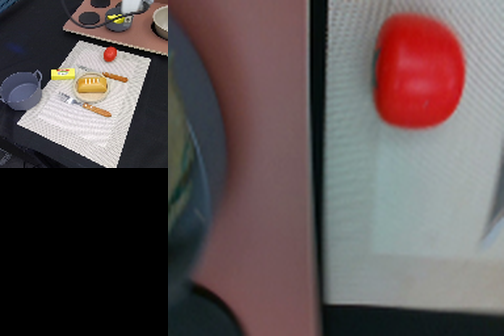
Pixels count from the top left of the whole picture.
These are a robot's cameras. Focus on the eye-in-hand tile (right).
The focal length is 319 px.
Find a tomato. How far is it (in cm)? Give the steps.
Position in the image: (418, 69)
Opposite edges: (376, 70), (463, 70)
Apparent size = 463 − 376 = 87 px
Real size ≈ 5.2 cm
Depth = focal length × real size ÷ apparent size = 319 × 5.2 ÷ 87 = 19.1 cm
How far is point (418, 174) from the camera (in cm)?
24.8
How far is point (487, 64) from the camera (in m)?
0.223
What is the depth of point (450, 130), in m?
0.237
